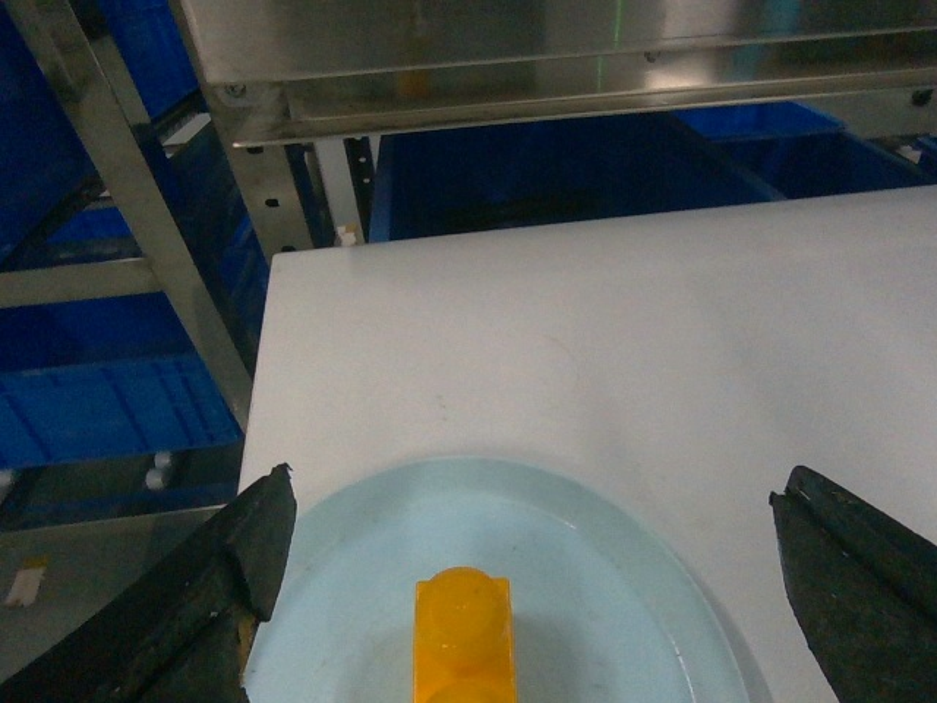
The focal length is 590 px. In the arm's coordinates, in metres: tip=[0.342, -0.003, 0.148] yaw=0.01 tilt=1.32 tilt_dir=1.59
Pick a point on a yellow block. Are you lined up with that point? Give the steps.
Yellow block: pixel (460, 637)
Where the gripper would land, going straight down: (527, 681)
Offset right in the picture: about -0.019 m
Offset up in the picture: about 0.009 m
Picture right, in the arm's axes = (cos(yaw), sin(yaw)) = (cos(0.01), sin(0.01)) = (1.000, 0.010)
Picture up, in the arm's axes = (-sin(yaw), cos(yaw)) = (-0.010, 1.000)
Move = offset right * picture right + offset up * picture up = -0.019 * (1.000, 0.010) + 0.009 * (-0.010, 1.000) = (-0.019, 0.009) m
Goal = tip + move = (0.342, -0.003) + (-0.019, 0.009) = (0.323, 0.006) m
Length of the move = sqrt((-0.019)^2 + 0.009^2) = 0.021 m
Lined up (within 0.02 m)? 0.021 >= 0.02, so no
